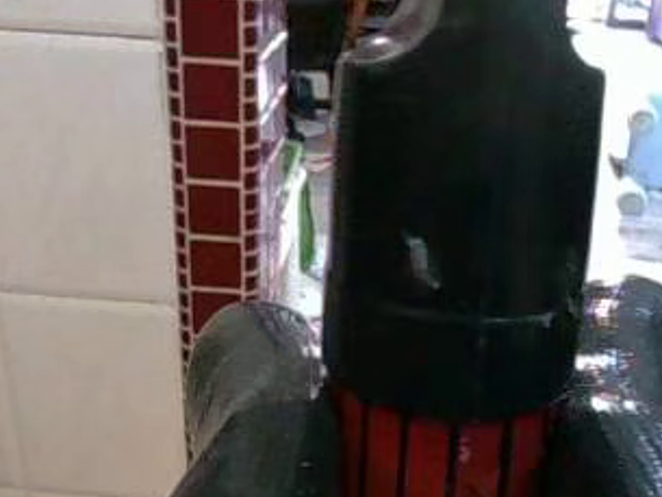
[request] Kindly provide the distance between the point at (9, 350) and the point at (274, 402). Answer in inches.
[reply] 33.1 inches
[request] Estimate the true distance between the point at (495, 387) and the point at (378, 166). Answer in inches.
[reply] 0.8 inches
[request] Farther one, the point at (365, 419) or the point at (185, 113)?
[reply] the point at (185, 113)
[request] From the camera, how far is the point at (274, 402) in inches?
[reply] 3.1 inches
